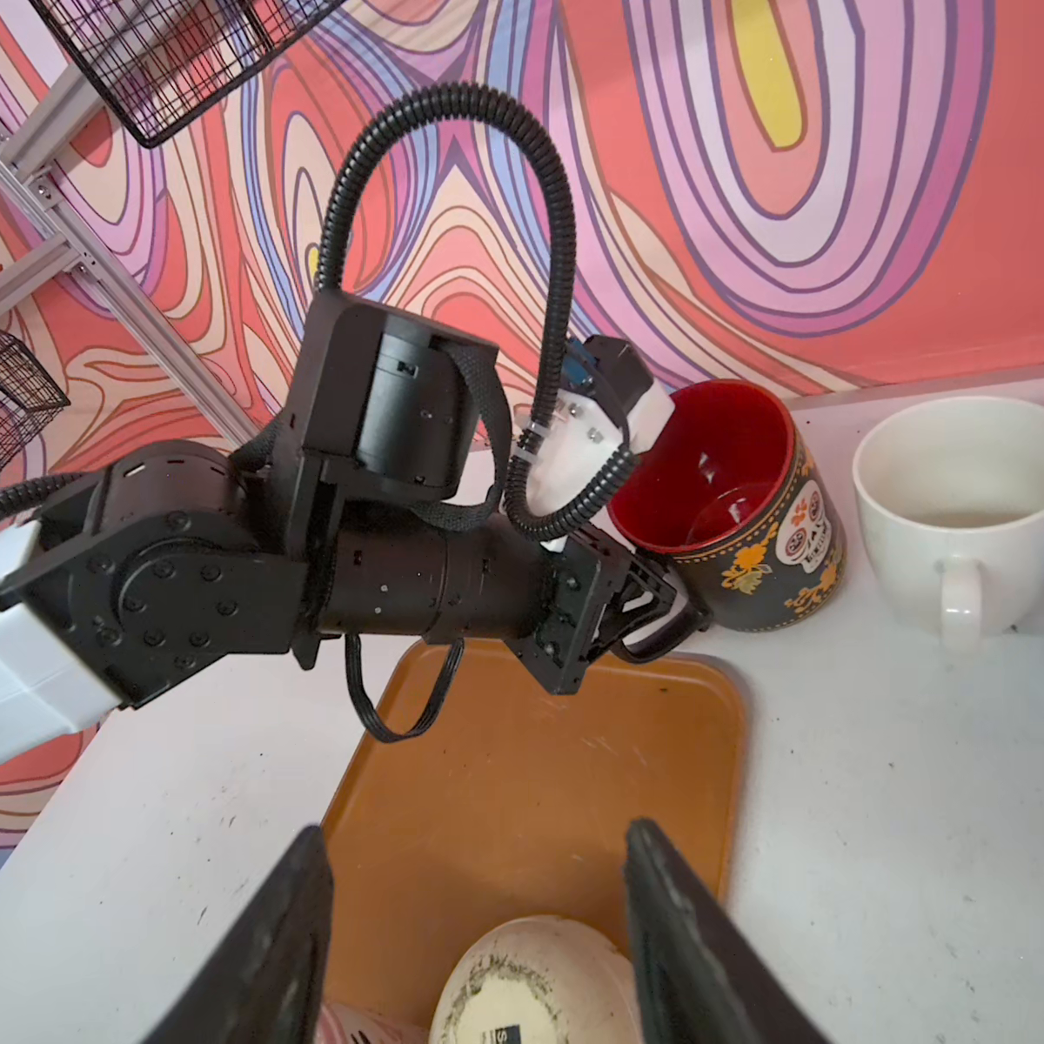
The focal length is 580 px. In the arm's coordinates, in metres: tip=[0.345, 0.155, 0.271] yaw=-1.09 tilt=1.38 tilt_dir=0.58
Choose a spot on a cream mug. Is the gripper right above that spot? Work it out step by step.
Cream mug: pixel (523, 985)
Where the gripper would land: below the image
Gap right in the image ~ -0.059 m
Gap up in the image ~ 0.026 m
Image right, in the arm's axes = (cos(yaw), sin(yaw)) = (cos(-1.09), sin(-1.09)) = (0.462, -0.887)
Image up, in the arm's axes = (-sin(yaw), cos(yaw)) = (0.887, 0.462)
Move = gap right * image right + gap up * image up = -0.059 * (0.462, -0.887) + 0.026 * (0.887, 0.462) = (-0.004, 0.064) m
Goal = tip + move = (0.345, 0.155) + (-0.004, 0.064) = (0.341, 0.219) m
Distance to move = sqrt((-0.004)**2 + 0.064**2) = 0.064 m
Lined up (within 0.02 m)? 0.064 >= 0.02, so no
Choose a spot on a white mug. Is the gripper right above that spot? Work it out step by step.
White mug: pixel (967, 505)
Where the gripper would land: below the image
Gap right in the image ~ 0.201 m
Gap up in the image ~ 0.201 m
Image right, in the arm's axes = (cos(yaw), sin(yaw)) = (cos(-1.09), sin(-1.09)) = (0.462, -0.887)
Image up, in the arm's axes = (-sin(yaw), cos(yaw)) = (0.887, 0.462)
Move = gap right * image right + gap up * image up = 0.201 * (0.462, -0.887) + 0.201 * (0.887, 0.462) = (0.271, -0.085) m
Goal = tip + move = (0.345, 0.155) + (0.271, -0.085) = (0.616, 0.070) m
Distance to move = sqrt(0.271**2 + (-0.085)**2) = 0.284 m
Lined up (within 0.02 m)? 0.284 >= 0.02, so no
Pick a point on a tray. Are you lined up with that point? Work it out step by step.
Tray: pixel (523, 768)
Where the gripper would land: below the image
Gap right in the image ~ -0.084 m
Gap up in the image ~ 0.158 m
Image right, in the arm's axes = (cos(yaw), sin(yaw)) = (cos(-1.09), sin(-1.09)) = (0.462, -0.887)
Image up, in the arm's axes = (-sin(yaw), cos(yaw)) = (0.887, 0.462)
Move = gap right * image right + gap up * image up = -0.084 * (0.462, -0.887) + 0.158 * (0.887, 0.462) = (0.101, 0.148) m
Goal = tip + move = (0.345, 0.155) + (0.101, 0.148) = (0.446, 0.303) m
Distance to move = sqrt(0.101**2 + 0.148**2) = 0.179 m
Lined up (within 0.02 m)? 0.179 >= 0.02, so no
